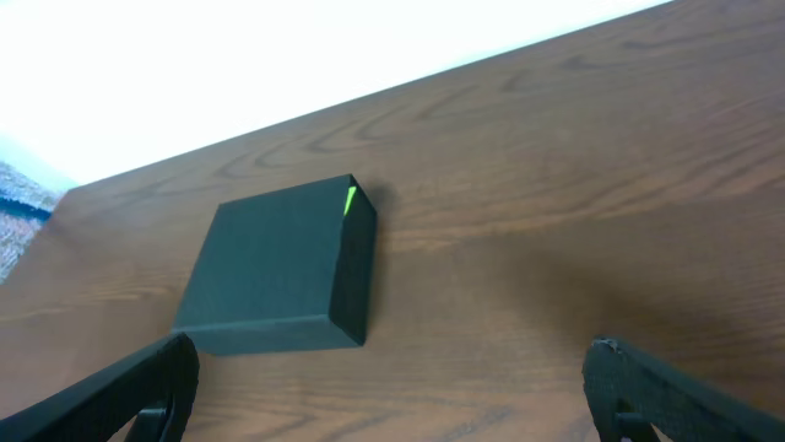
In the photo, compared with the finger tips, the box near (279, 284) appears higher.
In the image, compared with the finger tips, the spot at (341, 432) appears lower.
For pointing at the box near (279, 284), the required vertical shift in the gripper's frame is down.
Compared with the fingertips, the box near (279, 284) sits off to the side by 5 inches to the left.
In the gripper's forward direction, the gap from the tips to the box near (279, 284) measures 11 inches.
